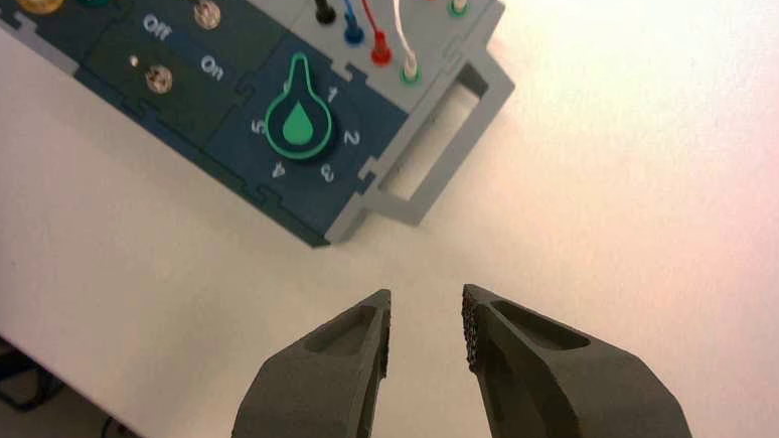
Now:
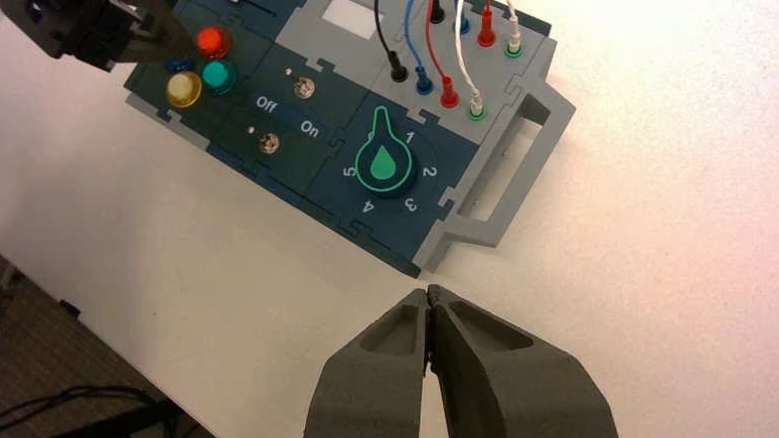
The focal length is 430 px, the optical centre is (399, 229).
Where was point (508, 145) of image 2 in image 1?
[440, 111]
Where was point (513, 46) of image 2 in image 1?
[458, 5]
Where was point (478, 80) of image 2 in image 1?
[414, 40]
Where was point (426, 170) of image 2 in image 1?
[347, 136]
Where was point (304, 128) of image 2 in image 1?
[205, 66]
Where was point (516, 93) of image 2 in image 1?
[455, 59]
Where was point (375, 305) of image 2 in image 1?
[283, 270]
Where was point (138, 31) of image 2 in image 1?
out of view
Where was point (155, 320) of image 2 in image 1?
[14, 271]
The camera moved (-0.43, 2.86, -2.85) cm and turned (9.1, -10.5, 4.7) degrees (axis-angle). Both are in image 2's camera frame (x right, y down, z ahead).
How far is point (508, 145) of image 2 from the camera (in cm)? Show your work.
Same point in image 1: (440, 111)
Lens distortion: small
Without the rotation = (440, 111) rotated by (-9.1, 10.5, -4.7) degrees = (512, 173)
Disparity in y = 173 - 145 = 28 px
Pixels from centre = 173 - 229 = -56 px
Depth = (focal length * move down - pixels from centre * move ahead) / disparity = (430 * 2.86 - (-56) * (-2.85)) / 28 = (1229.8 - 159.6) / 28 = 1070.2 / 28 = 38.2 cm
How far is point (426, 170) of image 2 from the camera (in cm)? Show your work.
Same point in image 1: (347, 136)
Lens distortion: small
Without the rotation = (347, 136) rotated by (-9.1, 10.5, -4.7) degrees = (422, 207)
Disparity in y = 207 - 170 = 37 px
Pixels from centre = 207 - 229 = -22 px
Depth = (focal length * move down - pixels from centre * move ahead) / disparity = (430 * 2.86 - (-22) * (-2.85)) / 37 = (1229.8 - 62.7) / 37 = 1167.1 / 37 = 31.5 cm
